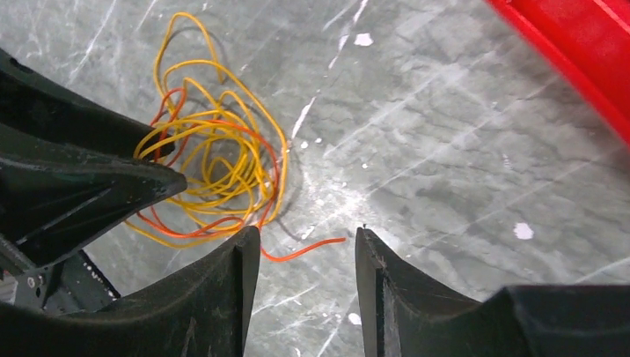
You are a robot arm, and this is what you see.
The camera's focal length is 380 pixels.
Operator: What's the distance from my viewpoint to point column 399, row 279?
1. 88 mm 2. 168 mm 3. 610 mm 4. 320 mm
Robot: 1
Operator: Would you say point column 470, row 32 or point column 145, row 62 is farther from the camera?
1. point column 145, row 62 2. point column 470, row 32
Robot: 1
Operator: Work out how far point column 337, row 41 is from the camera's viewpoint.
1. 126 mm 2. 83 mm 3. 190 mm 4. 55 mm
Robot: 3
Operator: Find the depth of point column 33, row 216.
1. 51 mm 2. 28 mm 3. 92 mm 4. 168 mm
Robot: 4
Operator: How far back from the lens is point column 409, row 211?
1. 181 mm 2. 127 mm 3. 258 mm
Robot: 1
Operator: please estimate depth for point column 234, row 323
1. 72 mm 2. 49 mm 3. 106 mm 4. 155 mm
Robot: 3
